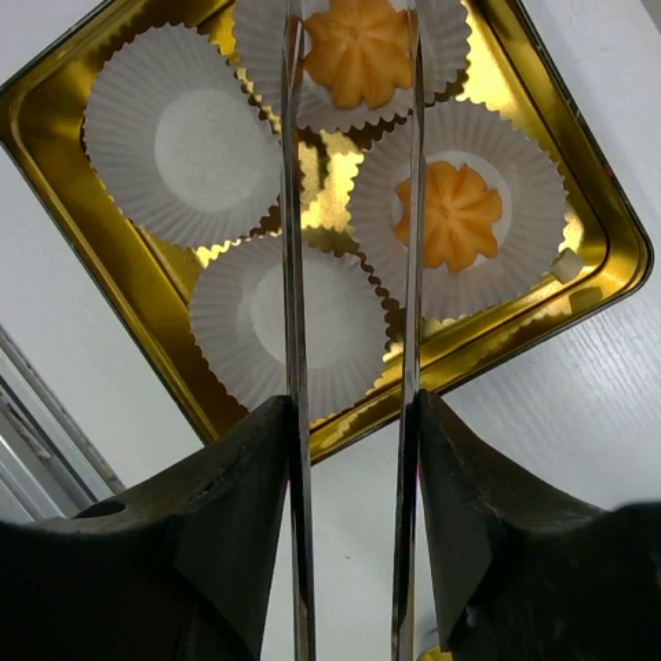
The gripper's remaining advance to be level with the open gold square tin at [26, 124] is 10.4 cm.
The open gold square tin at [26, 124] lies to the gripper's left.
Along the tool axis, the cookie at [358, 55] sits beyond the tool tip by 13.2 cm.
